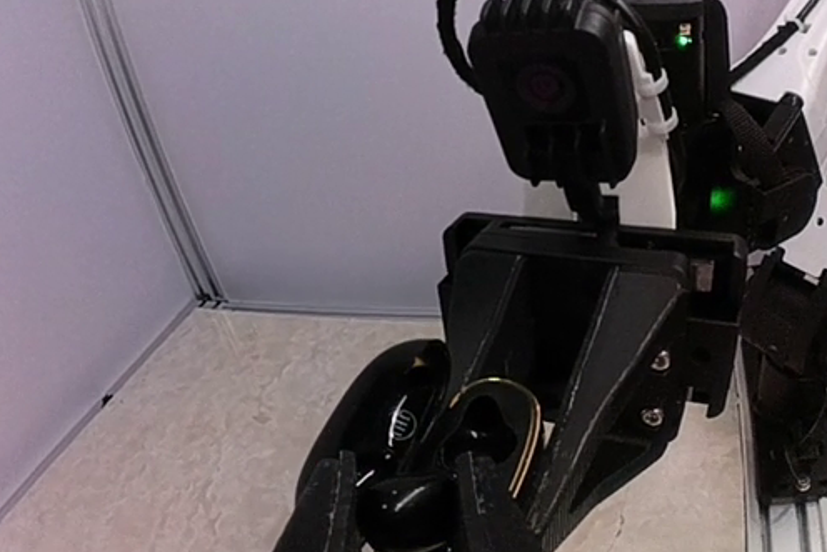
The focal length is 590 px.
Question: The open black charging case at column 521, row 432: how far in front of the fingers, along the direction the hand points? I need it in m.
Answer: 0.019 metres

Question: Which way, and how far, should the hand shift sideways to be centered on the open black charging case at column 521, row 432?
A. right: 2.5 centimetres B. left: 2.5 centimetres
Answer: A

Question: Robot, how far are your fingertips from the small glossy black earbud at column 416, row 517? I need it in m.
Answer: 0.009 metres

